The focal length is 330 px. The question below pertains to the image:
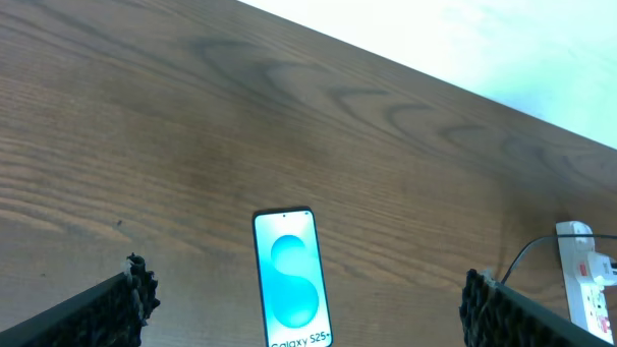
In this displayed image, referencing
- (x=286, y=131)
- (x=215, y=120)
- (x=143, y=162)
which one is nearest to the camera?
(x=143, y=162)

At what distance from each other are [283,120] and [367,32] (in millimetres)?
197

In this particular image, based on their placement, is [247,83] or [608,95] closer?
[247,83]

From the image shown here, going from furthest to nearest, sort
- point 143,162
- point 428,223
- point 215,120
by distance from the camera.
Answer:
point 428,223
point 215,120
point 143,162

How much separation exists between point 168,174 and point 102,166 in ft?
0.213

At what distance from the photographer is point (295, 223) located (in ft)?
1.296

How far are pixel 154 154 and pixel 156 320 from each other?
0.566ft

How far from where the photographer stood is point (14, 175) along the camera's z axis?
31.4 centimetres

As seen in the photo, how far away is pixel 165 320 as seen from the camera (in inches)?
12.75

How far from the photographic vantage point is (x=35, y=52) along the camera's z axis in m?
0.353

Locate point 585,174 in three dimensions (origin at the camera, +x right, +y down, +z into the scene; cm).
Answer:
(55.8, 0.2, 65.5)

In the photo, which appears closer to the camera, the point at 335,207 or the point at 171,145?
the point at 171,145

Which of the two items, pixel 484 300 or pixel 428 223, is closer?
pixel 484 300

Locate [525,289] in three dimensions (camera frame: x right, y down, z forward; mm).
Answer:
(339, 181, 507)

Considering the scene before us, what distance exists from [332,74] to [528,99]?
385 mm

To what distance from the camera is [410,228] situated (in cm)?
46.2

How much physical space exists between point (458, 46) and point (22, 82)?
558 mm

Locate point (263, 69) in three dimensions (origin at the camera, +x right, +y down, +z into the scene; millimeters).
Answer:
(-61, -141, 450)

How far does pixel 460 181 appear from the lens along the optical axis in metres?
0.523

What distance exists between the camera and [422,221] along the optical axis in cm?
47.2

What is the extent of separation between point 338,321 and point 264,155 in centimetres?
21.8

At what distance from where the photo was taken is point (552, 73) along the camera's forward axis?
21.13 inches

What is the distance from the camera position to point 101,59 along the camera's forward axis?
377mm
